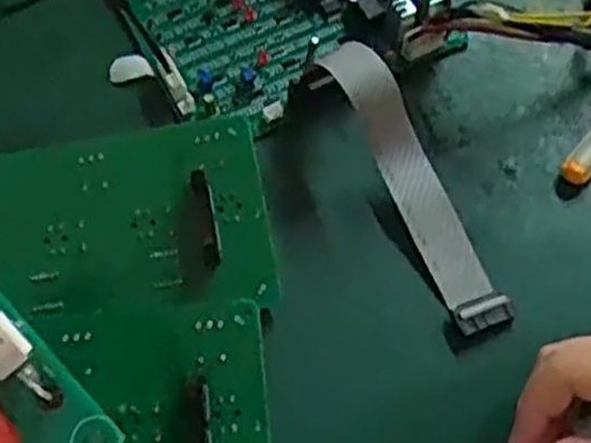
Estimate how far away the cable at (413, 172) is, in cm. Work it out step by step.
Endpoints: (342, 45), (492, 326)
Physical size ≈ 16.1 cm
Size in pixels = √((492 − 342)² + (326 − 45)²) = 319 px
Focal length ≈ 850 px
Distance = focal length × physical size ÷ size in pixels = 850 × 16.1 ÷ 319 = 42.9 cm
